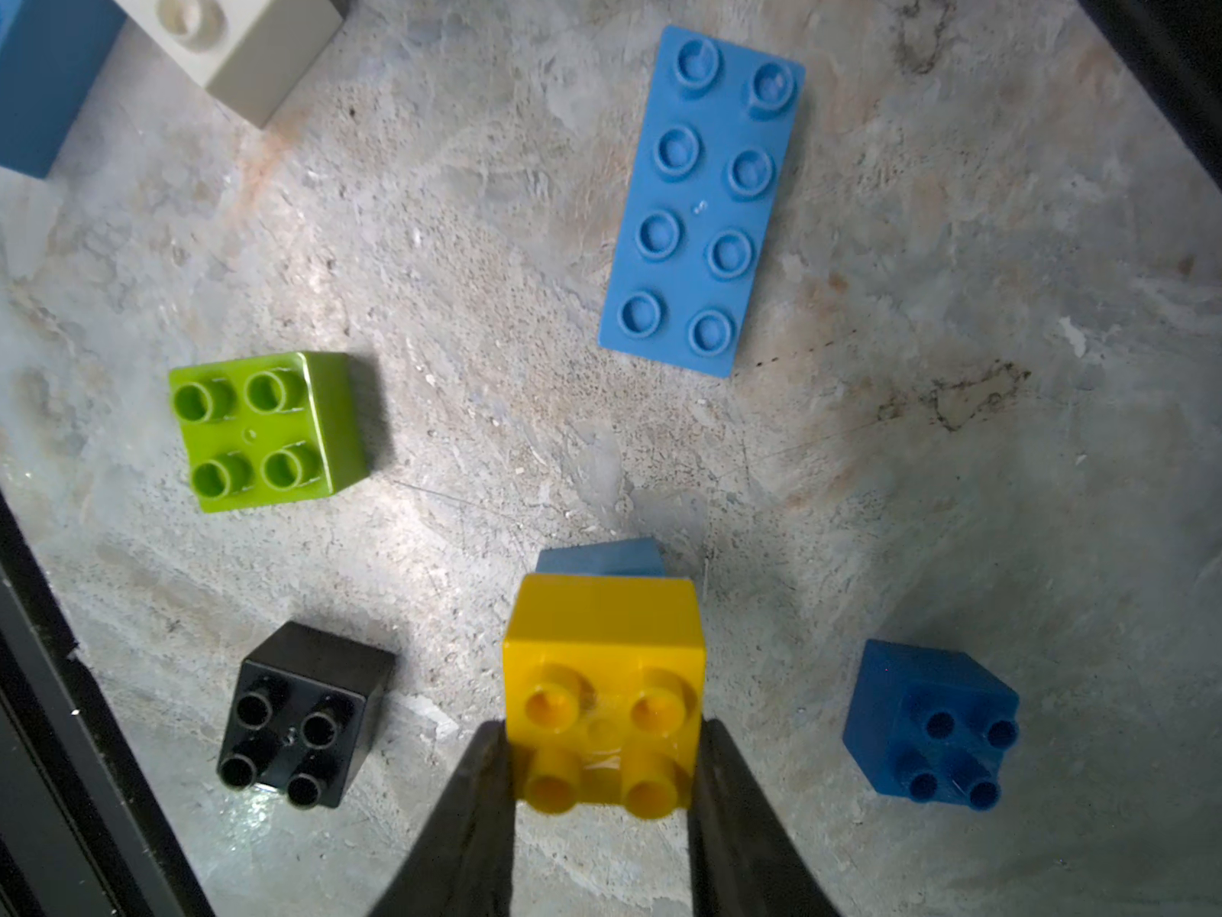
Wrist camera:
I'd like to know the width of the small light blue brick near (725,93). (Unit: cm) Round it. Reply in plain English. The small light blue brick near (725,93) is roughly 3 centimeters across.
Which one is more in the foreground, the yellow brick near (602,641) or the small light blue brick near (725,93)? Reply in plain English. The yellow brick near (602,641) and the small light blue brick near (725,93) differ in depth, and the closer of them is the yellow brick.
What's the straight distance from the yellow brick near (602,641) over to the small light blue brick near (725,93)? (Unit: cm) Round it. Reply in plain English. In the real scene, the yellow brick near (602,641) and the small light blue brick near (725,93) are separated by 10 centimeters, point to point.
